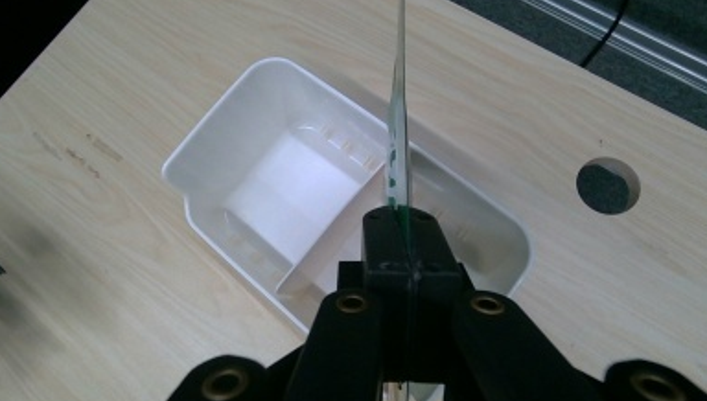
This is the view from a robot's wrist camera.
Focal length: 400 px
| larger camera distance the spot at (621, 149) or the spot at (663, 28) | The spot at (663, 28) |
| the spot at (70, 363) distance from lens | 0.352 metres |
| front-most of the spot at (61, 284), the spot at (466, 396) | The spot at (466, 396) |
| measured depth of the spot at (619, 34) | 1.054 metres |
| depth at the spot at (672, 311) | 0.302 metres |
